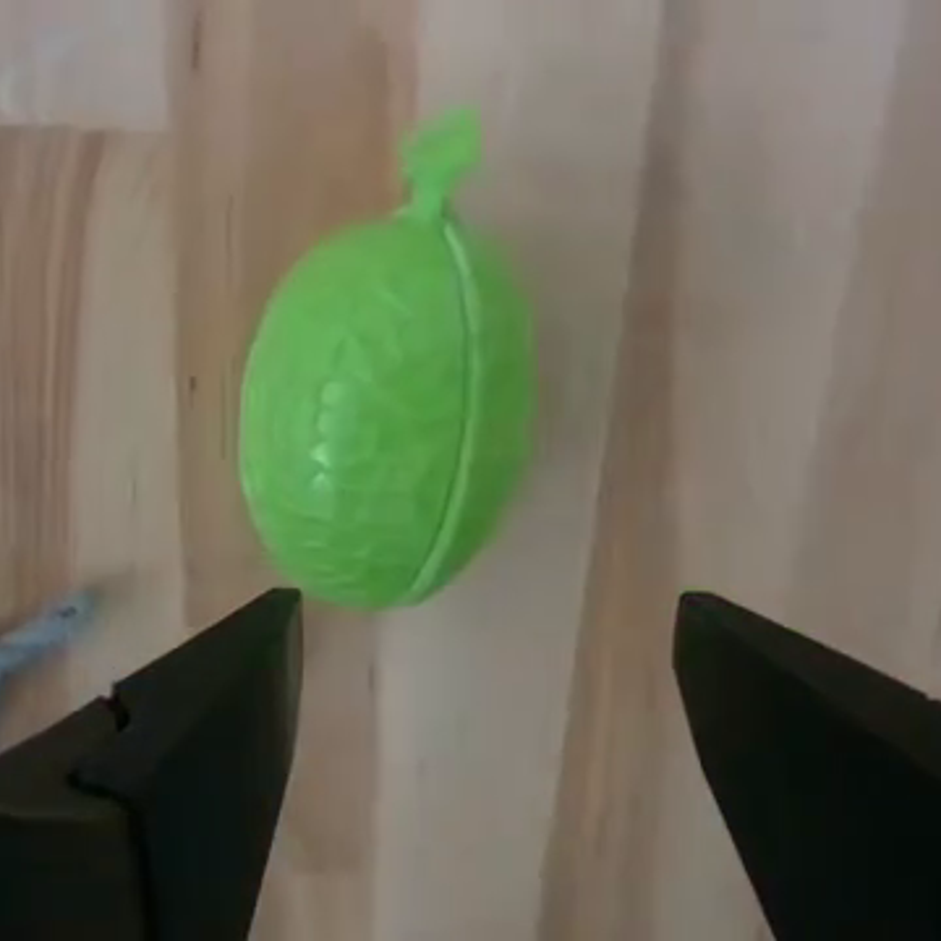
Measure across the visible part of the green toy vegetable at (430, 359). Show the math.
Physical size: about 5.5 cm
Opposite edges: (249, 359), (531, 359)
Size in pixels = 531 - 249 = 282 px
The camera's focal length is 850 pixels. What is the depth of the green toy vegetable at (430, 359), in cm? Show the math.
Depth = focal length * physical size / size in pixels = 850 * 5.5 / 282 = 16.6 cm
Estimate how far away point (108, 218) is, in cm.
17.7
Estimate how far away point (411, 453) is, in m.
0.16
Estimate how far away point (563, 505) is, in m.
0.21
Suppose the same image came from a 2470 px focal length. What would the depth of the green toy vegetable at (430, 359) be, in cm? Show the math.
Depth = focal length * physical size / size in pixels = 2470 * 5.5 / 282 = 48.2 cm
